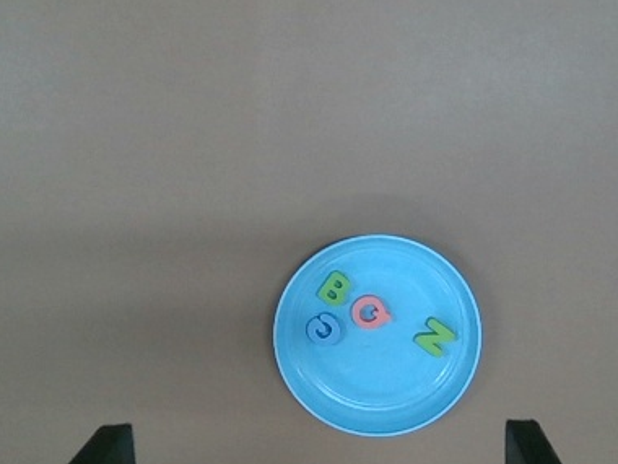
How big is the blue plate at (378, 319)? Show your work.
Physical span ≈ 19.7 cm
Opposite edges: (274, 335), (480, 335)
Apparent span = 480 − 274 = 206 px
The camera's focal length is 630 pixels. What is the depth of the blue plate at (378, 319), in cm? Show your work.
Depth = focal length × physical span / apparent span = 630 × 19.7 / 206 = 60.2 cm
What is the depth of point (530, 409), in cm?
62.7
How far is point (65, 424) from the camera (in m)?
0.635
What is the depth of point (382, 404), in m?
0.620
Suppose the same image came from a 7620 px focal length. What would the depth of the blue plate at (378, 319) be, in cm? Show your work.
Depth = focal length × physical span / apparent span = 7620 × 19.7 / 206 = 728.7 cm
